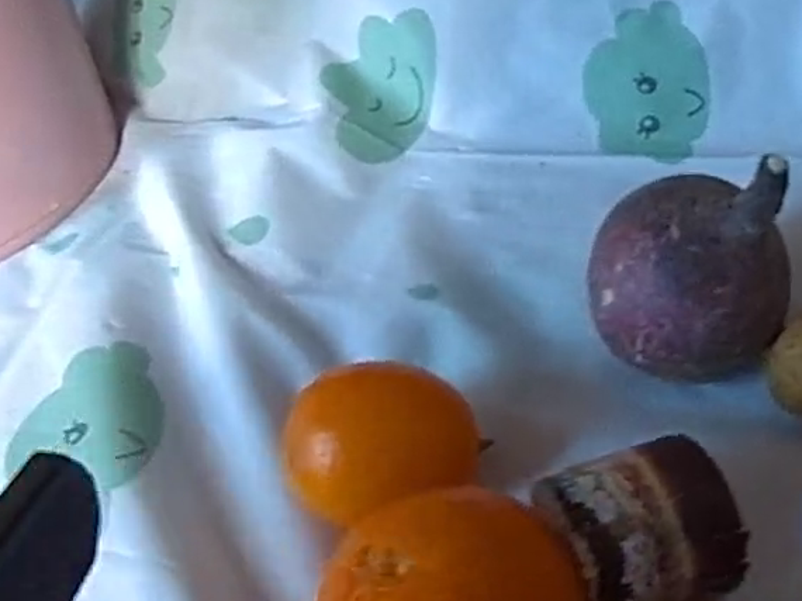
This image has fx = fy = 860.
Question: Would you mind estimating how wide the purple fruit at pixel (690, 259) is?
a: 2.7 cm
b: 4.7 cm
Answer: b

